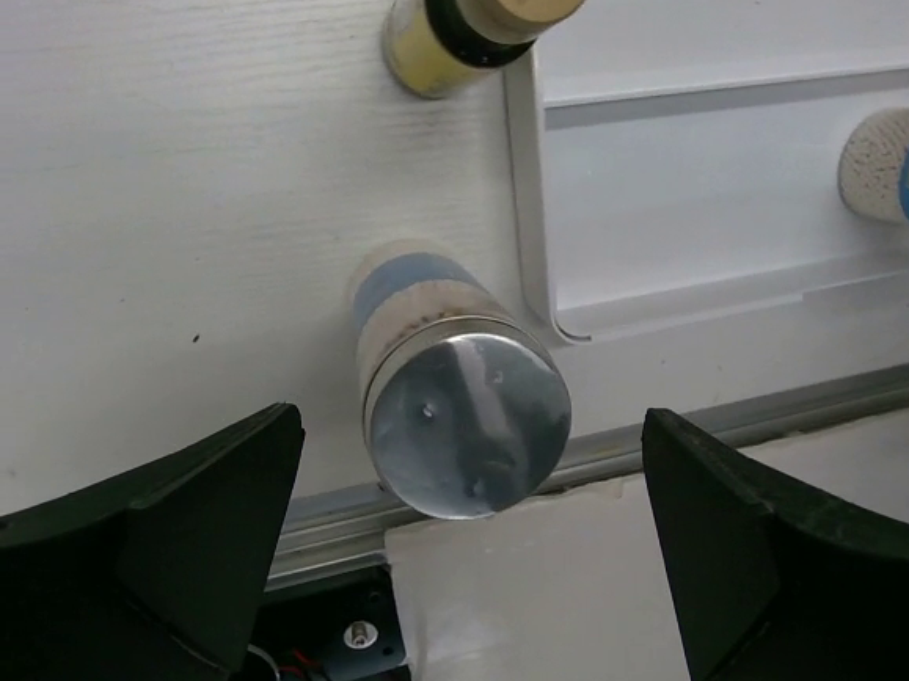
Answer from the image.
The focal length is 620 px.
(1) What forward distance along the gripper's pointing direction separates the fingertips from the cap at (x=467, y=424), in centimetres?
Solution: 0.8 cm.
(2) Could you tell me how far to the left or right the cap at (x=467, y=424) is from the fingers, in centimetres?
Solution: Left: 0.1 cm.
